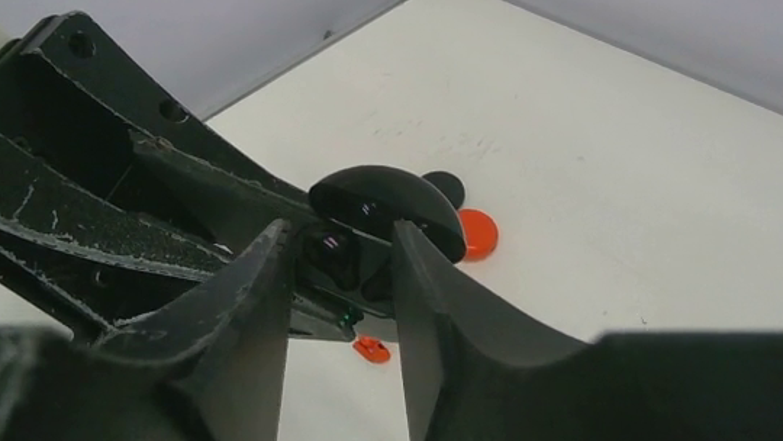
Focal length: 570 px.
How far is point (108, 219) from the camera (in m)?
0.156
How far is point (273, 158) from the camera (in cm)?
61.1
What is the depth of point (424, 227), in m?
0.152
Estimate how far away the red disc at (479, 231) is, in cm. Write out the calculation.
Actual size ≈ 4.4 cm
Edge pixels: (477, 210), (483, 259)
Apparent size = sqrt((483 - 477)^2 + (259 - 210)^2) = 49 px
Depth = focal length * actual size / apparent size = 570 * 4.4 / 49 = 51.2 cm
